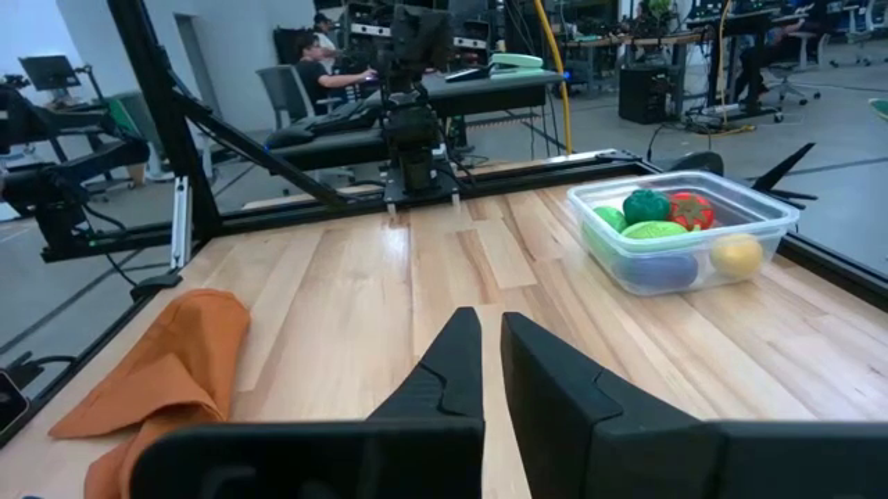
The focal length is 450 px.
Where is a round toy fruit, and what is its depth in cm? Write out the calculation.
Position in the image: (691, 214)
Endpoints: (671, 209), (714, 212)
Span in pixels = √((714 − 671)² + (212 − 209)²) = 43 px
Actual span ≈ 4.5 cm
Depth = focal length × actual span / span in pixels = 450 × 4.5 / 43 = 47.1 cm
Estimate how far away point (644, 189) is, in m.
0.532
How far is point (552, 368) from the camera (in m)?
0.076
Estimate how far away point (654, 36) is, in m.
4.114
